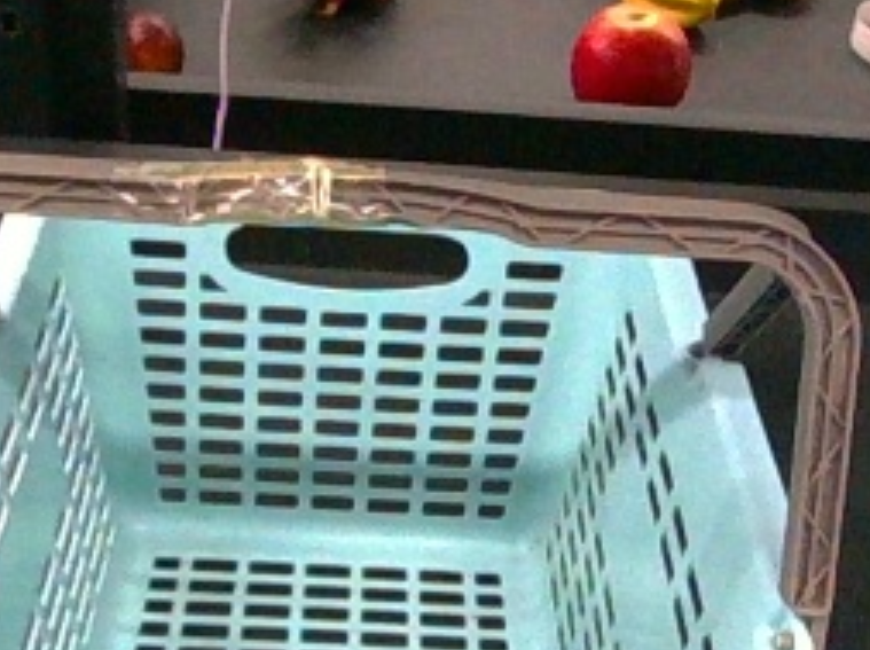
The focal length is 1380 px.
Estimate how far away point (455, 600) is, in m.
0.68
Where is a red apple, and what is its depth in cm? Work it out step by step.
Location: (627, 53)
Edge pixels: (572, 55), (689, 55)
Size in pixels = 689 − 572 = 117 px
Physical size ≈ 9.3 cm
Depth = focal length × physical size ÷ size in pixels = 1380 × 9.3 ÷ 117 = 109.7 cm
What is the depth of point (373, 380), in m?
0.67
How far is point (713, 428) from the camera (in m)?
0.48
